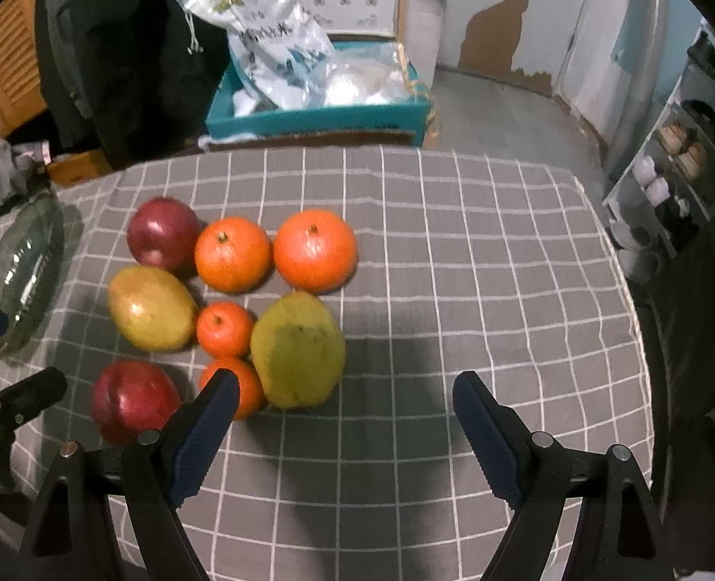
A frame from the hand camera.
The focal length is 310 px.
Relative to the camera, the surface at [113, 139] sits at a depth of 43.4 cm.
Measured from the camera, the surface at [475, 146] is 94.8 cm away.
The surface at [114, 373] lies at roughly 15.5 cm from the camera.
